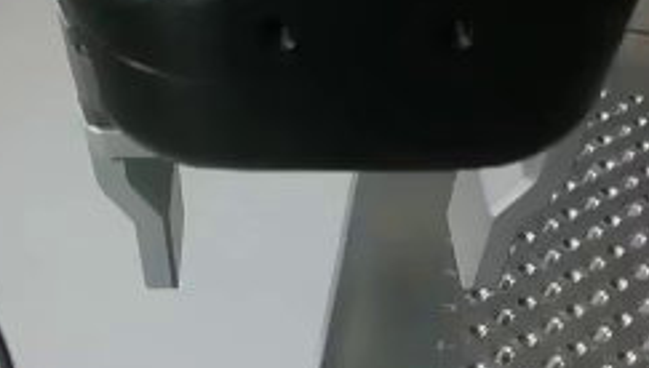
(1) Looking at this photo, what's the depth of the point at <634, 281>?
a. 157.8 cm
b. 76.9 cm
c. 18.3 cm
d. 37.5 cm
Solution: d.
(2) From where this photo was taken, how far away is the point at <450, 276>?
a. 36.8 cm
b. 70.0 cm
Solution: a.
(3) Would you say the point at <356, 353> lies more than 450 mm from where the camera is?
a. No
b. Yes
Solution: a.
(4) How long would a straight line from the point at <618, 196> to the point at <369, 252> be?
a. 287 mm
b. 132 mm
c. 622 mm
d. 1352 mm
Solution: b.
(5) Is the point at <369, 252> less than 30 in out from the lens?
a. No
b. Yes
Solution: b.
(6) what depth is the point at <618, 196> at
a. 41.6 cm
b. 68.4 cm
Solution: a.
